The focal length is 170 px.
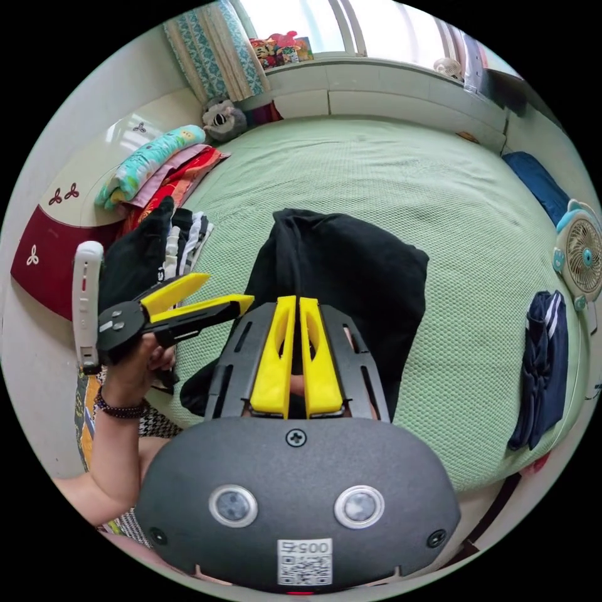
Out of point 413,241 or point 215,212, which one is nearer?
point 413,241

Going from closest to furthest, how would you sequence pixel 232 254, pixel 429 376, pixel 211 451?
pixel 211 451 → pixel 429 376 → pixel 232 254

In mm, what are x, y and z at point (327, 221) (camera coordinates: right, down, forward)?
(43, -156, 301)

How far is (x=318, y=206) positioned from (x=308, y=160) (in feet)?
1.015

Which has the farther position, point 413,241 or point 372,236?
point 413,241

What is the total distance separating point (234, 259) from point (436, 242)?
0.445 meters

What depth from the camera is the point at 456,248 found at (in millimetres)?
276

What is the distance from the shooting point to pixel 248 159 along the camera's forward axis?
64.3 centimetres

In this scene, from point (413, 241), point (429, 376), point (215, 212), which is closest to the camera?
point (429, 376)

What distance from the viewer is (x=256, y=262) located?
0.337 meters

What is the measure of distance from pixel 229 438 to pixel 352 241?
0.919ft

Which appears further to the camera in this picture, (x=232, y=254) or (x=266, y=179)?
(x=266, y=179)

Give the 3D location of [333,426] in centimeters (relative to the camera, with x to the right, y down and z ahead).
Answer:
(1.0, 4.0, 4.9)

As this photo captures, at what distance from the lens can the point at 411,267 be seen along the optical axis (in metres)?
0.208

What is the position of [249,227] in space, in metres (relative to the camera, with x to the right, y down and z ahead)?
(-0.136, -0.197, 0.403)

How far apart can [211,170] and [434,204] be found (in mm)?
1034

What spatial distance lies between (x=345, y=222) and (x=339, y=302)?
0.474 ft

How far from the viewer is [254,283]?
1.031 feet

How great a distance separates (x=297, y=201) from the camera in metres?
0.410

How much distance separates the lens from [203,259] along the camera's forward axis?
1.307 feet

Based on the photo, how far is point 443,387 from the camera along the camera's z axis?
0.206 meters

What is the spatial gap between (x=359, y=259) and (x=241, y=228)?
0.316 metres

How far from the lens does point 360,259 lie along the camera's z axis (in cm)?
24.9
